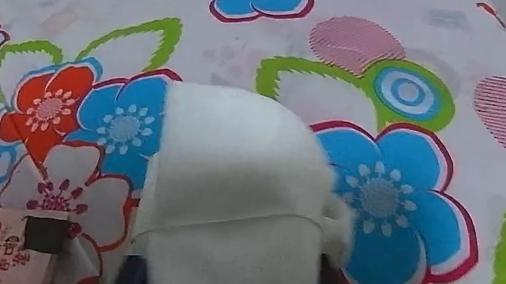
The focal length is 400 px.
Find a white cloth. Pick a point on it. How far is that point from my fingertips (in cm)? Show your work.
Where the fingertips would meet: pixel (228, 275), depth ≈ 12.9 cm
White cloth: pixel (234, 205), depth ≈ 10.8 cm
Forward = object depth - fingertip depth = 10.8 - 12.9 = -2.1 cm
Right of the fingertips ≈ 0.1 cm
Down from the fingertips ≈ -2.6 cm
Distance = sqrt(forward^2 + right^2 + down^2) = sqrt((-2.1)^2 + 0.1^2 + (-2.6)^2) = 3.3 cm
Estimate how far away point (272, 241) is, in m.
0.104
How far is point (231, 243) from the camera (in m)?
0.105
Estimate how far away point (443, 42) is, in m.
0.201
